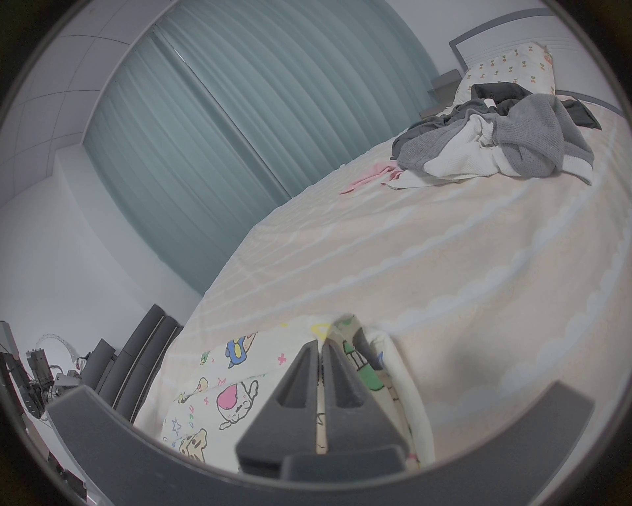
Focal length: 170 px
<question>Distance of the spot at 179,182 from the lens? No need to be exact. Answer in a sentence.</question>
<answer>Its depth is about 121 cm.</answer>
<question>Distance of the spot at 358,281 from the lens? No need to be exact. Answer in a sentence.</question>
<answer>Its depth is about 20 cm.</answer>
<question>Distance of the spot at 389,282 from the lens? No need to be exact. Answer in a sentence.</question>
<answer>Its depth is about 17 cm.</answer>
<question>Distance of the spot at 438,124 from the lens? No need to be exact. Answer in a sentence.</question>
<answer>Its depth is about 26 cm.</answer>
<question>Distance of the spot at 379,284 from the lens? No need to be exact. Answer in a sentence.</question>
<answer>Its depth is about 18 cm.</answer>
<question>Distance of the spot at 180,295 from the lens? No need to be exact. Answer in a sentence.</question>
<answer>Its depth is about 163 cm.</answer>
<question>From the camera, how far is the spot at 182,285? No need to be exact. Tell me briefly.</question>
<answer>170 cm from the camera.</answer>
